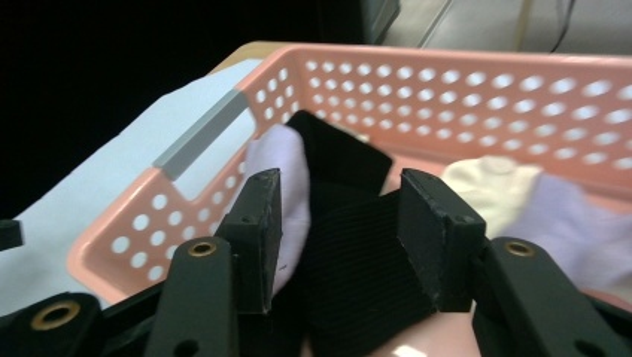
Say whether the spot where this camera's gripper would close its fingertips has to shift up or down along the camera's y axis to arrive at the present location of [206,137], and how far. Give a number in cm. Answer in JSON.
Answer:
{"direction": "up", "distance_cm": 3.2}

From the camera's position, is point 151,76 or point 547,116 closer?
point 547,116

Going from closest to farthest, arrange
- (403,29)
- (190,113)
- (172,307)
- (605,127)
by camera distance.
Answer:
1. (172,307)
2. (605,127)
3. (190,113)
4. (403,29)

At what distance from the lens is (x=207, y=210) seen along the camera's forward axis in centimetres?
21.6

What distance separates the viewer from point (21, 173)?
0.81 m

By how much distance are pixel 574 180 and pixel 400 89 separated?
12.8 cm

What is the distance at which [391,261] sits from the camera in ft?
0.58

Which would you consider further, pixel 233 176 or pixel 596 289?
pixel 233 176

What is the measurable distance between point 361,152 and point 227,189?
0.316 feet

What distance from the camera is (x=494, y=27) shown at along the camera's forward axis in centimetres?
162.4

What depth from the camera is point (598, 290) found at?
15.7cm

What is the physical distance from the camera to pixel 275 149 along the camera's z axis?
0.17 metres

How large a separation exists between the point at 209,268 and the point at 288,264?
3.82 inches

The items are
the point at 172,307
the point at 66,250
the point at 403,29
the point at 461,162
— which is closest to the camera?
the point at 172,307

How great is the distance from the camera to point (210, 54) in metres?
1.32

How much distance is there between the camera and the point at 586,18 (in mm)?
1545

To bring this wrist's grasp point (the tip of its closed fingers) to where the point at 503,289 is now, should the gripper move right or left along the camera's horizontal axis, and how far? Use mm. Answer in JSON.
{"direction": "right", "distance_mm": 26}

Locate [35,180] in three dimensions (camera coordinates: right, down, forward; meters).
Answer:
(-0.733, 0.007, 0.840)

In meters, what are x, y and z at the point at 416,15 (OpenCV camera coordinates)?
(0.595, -0.957, 1.894)

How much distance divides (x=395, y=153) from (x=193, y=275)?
0.22 metres

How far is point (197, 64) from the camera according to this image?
1264 millimetres

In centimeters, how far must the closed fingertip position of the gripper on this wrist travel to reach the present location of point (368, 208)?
8.0

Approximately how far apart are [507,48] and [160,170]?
1722 mm

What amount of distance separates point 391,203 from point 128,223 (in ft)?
0.48

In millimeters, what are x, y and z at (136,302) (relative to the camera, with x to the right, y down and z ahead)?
(-36, 25, 64)

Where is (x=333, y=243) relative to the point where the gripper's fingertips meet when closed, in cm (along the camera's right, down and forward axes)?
(0.1, 2.8, 5.8)

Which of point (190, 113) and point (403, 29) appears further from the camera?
point (403, 29)
